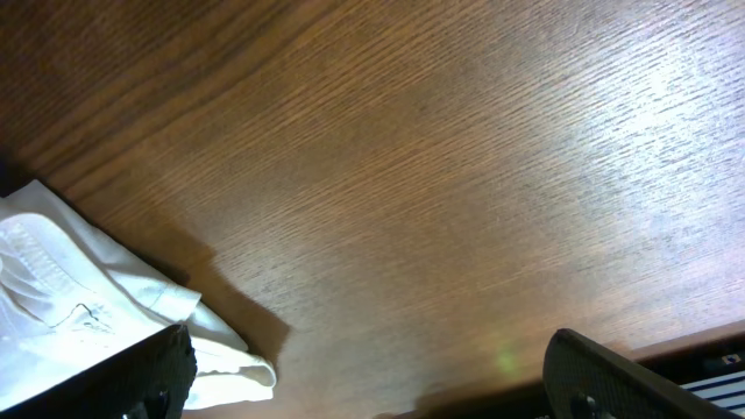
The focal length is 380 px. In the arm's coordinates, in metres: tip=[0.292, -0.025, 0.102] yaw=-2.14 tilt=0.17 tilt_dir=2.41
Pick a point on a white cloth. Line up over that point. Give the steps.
White cloth: pixel (86, 300)
Going straight down, the gripper lands at: (376, 150)
Offset right in the image ≈ -0.178 m
Offset up in the image ≈ -0.095 m
Image right, in the arm's axes = (cos(yaw), sin(yaw)) = (cos(-2.14), sin(-2.14)) = (-0.539, -0.842)
Image up, in the arm's axes = (-sin(yaw), cos(yaw)) = (0.842, -0.539)
Move = offset right · image right + offset up · image up = -0.178 · (-0.539, -0.842) + (-0.095) · (0.842, -0.539) = (0.016, 0.201) m
Target = tip + move = (0.292, -0.025) + (0.016, 0.201) = (0.308, 0.176) m
Length of the move = √(0.016² + 0.201²) = 0.202 m
Lined up before the move (within 0.02 m)? 0.202 ≥ 0.02, so no
